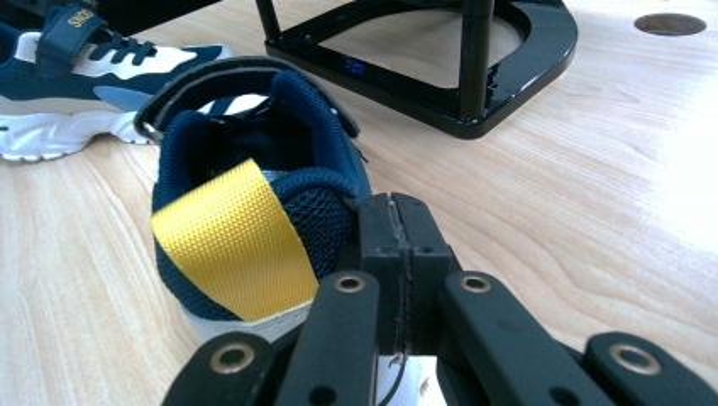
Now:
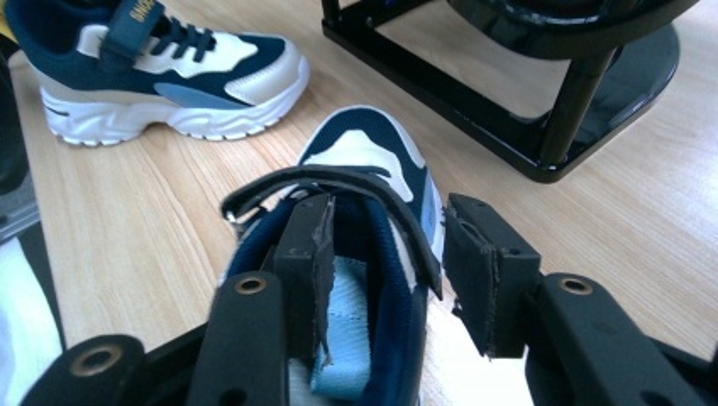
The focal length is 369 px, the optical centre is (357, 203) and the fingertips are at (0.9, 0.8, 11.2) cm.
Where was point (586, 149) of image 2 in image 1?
[505, 105]
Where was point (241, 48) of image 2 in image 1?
[181, 55]
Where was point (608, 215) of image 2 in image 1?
[531, 157]
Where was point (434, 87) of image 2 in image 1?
[365, 76]
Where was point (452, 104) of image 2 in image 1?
[382, 86]
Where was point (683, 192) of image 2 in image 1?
[595, 131]
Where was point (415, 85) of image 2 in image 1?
[349, 78]
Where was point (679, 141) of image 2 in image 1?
[588, 95]
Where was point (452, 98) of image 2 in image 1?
[381, 83]
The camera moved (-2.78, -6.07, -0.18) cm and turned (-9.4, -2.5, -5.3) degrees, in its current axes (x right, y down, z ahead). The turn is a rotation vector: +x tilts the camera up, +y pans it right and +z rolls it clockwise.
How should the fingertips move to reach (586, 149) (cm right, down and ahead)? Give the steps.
In image 1: (505, 105)
Lens distortion: small
With the camera's turn undone = (505, 105) rotated by (9.4, 2.5, 5.3) degrees = (545, 50)
Shift in y = 50 - 149 = -99 px
Pixels from centre = 50 - 203 = -153 px
Depth = (focal length * move down - pixels from centre * move ahead) / shift = (369 * (-6.07) - (-153) * (-0.18)) / (-99) = (-2239.83 - 27.54) / (-99) = -2267.37 / (-99) = 22.9 cm
Right of the camera ~ 14.4 cm
Down from the camera ~ -3.4 cm
Offset = (right, down, depth) - fingertips = (14.4, -3.4, 22.9) - (0.9, 0.8, 11.2) = (13.5, -4.2, 11.7) cm
Between the fingers? no
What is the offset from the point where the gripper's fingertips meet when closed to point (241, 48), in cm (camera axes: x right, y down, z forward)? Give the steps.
In image 1: (181, 55)
Lens distortion: small
With the camera's turn undone = (181, 55) rotated by (9.4, 2.5, 5.3) degrees = (204, -34)
Shift in y = -34 - 48 = -82 px
Pixels from centre = -34 - 203 = -237 px
Depth = (focal length * move down - pixels from centre * move ahead) / shift = (369 * (-6.07) - (-237) * (-0.18)) / (-82) = (-2239.83 - 42.66) / (-82) = -2282.49 / (-82) = 27.8 cm
Right of the camera = (x - centre x) * depth / focal length = (241 - 357) * 27.8 / 369 = -8.7 cm
Down from the camera = (y - centre y) * depth / focal length = (48 - 203) * 27.8 / 369 = -11.7 cm
Offset = (right, down, depth) - fingertips = (-8.7, -11.7, 27.8) - (0.9, 0.8, 11.2) = (-9.6, -12.5, 16.6) cm
Between the fingers? no
